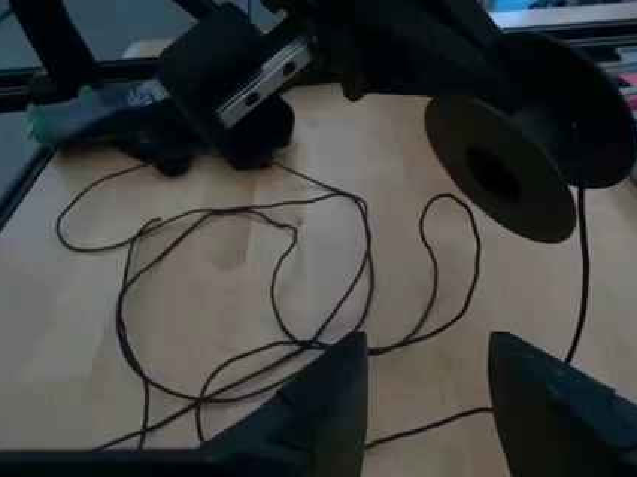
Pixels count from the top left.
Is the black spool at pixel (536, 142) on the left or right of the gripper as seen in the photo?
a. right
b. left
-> a
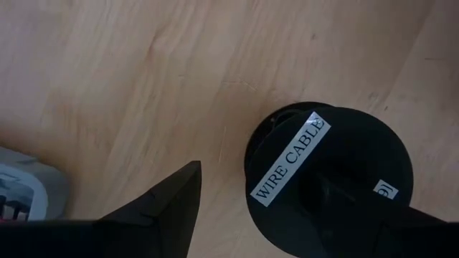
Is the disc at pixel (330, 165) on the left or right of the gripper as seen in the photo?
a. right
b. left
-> a
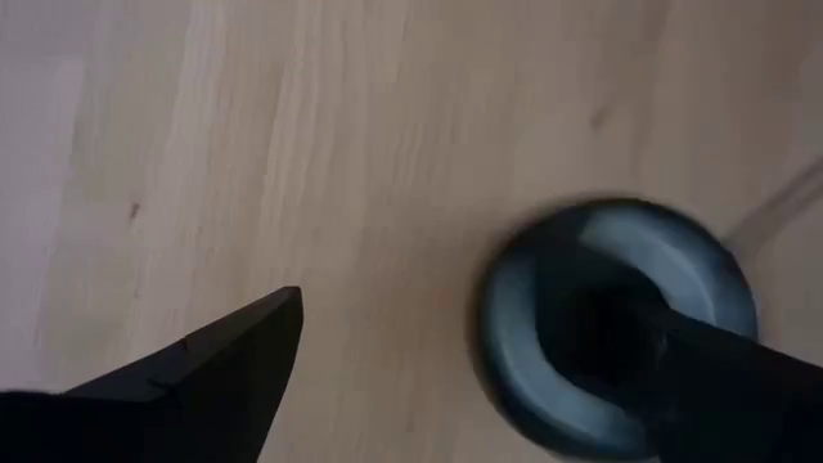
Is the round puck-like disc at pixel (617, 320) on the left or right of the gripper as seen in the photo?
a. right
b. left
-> a
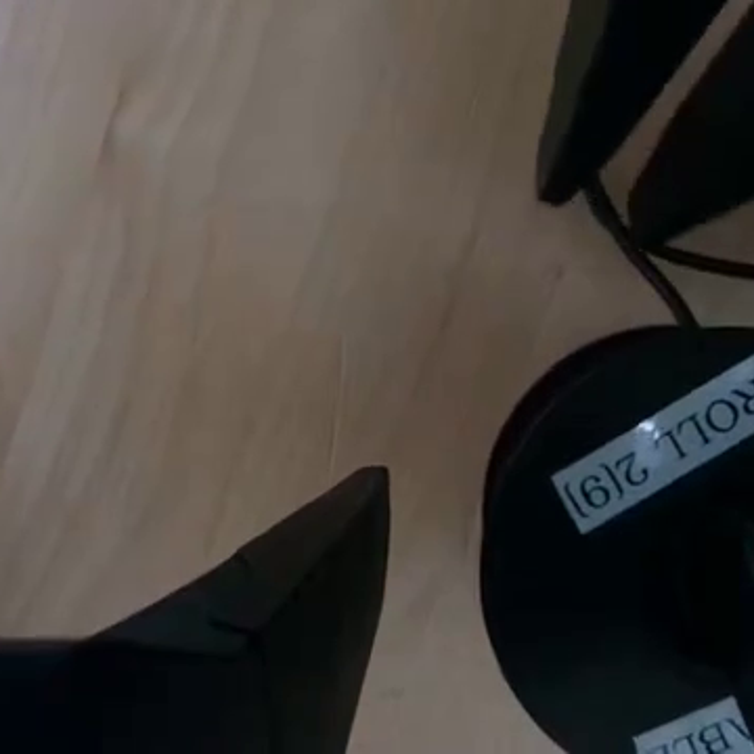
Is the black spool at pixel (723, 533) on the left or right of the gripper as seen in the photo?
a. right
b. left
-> a
